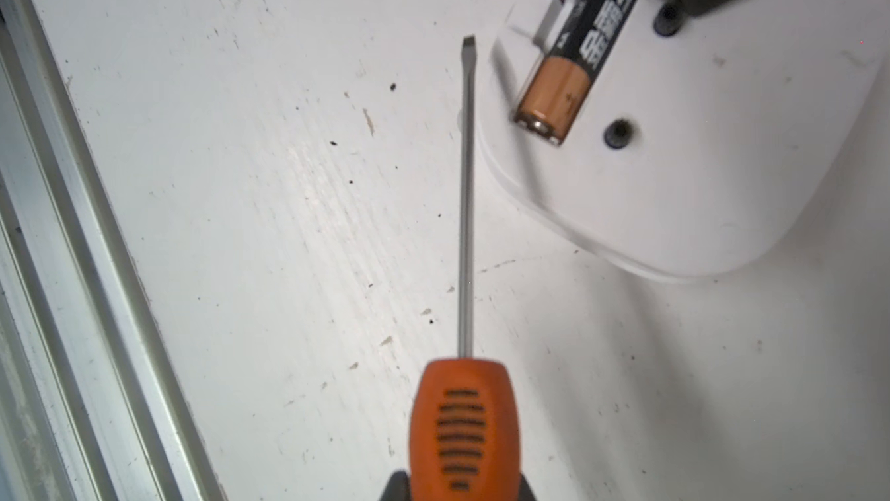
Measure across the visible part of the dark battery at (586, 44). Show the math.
Physical span ≈ 1.4 cm
Opposite edges: (560, 31), (607, 54)
Span in pixels = √((607 - 560)² + (54 - 31)²) = 52 px
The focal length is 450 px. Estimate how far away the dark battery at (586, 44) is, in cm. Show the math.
Distance from the camera = focal length × physical span / span in pixels = 450 × 1.4 / 52 = 12.1 cm
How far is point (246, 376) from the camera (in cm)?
17.9
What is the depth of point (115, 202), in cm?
19.2
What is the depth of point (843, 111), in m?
0.11
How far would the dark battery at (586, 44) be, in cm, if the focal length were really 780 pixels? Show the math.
Distance from the camera = focal length × physical span / span in pixels = 780 × 1.4 / 52 = 21.0 cm
